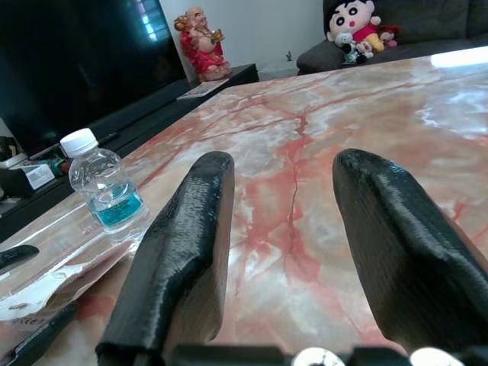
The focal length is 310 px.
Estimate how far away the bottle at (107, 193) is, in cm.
31.8
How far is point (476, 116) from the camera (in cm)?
38.6
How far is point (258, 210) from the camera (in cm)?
34.5
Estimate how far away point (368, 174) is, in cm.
7.4
